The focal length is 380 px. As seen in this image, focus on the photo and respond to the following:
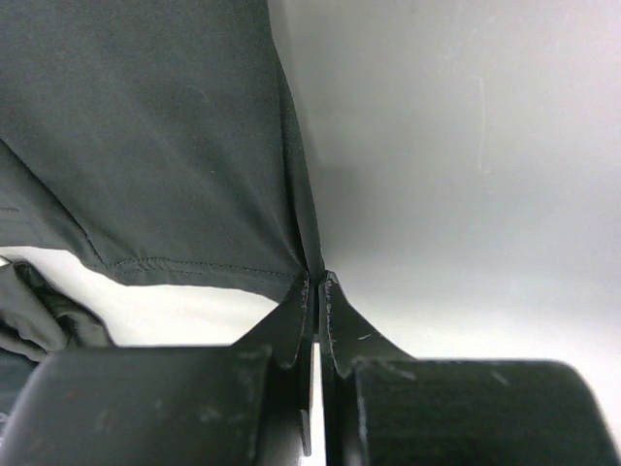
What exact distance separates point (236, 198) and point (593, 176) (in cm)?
10.9

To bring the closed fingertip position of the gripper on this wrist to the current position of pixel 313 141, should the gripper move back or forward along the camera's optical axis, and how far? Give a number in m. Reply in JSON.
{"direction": "back", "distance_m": 0.037}

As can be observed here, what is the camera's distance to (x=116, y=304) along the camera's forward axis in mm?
241

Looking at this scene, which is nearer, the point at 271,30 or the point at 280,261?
the point at 271,30

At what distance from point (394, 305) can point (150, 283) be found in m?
0.127

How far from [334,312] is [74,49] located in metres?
0.107

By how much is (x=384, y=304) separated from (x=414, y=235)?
4.7 cm

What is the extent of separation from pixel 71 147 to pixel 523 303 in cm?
18.2

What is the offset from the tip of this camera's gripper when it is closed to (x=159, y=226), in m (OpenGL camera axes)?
(-0.068, 0.022, -0.014)

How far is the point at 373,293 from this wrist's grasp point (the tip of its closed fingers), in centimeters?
2.8

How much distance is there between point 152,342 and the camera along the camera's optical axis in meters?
0.276

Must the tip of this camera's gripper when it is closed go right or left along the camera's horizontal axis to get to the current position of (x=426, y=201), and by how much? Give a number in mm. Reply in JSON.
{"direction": "right", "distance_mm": 34}

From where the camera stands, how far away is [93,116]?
12.8cm

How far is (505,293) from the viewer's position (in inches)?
5.58

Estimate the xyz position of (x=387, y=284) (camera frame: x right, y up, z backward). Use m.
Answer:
(0.029, -0.021, -0.155)

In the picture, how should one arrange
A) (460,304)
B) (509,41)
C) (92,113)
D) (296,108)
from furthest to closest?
1. (460,304)
2. (92,113)
3. (296,108)
4. (509,41)

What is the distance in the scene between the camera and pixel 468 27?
81mm

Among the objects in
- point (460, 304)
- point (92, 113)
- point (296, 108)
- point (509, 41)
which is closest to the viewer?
point (509, 41)

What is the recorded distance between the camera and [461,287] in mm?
145

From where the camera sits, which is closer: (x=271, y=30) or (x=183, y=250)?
(x=271, y=30)

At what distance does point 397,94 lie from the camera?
0.096 meters

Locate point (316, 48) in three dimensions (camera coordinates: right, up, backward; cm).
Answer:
(0.0, 4.5, -9.2)

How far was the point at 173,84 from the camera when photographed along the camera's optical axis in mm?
111

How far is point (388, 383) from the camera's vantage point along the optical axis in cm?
3.2

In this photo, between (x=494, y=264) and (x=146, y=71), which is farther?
(x=494, y=264)

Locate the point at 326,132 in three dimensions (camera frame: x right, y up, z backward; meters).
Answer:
(0.003, 0.029, -0.109)

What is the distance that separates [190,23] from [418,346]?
6.41 inches
